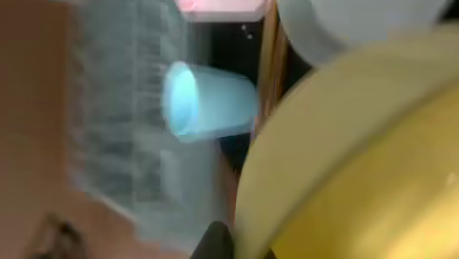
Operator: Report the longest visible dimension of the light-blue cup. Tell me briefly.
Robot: Tip to tip, the light-blue cup measures about 4.2 inches.
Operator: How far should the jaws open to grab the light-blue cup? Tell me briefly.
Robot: To fit around the light-blue cup, the fingers should spread 2.9 inches.
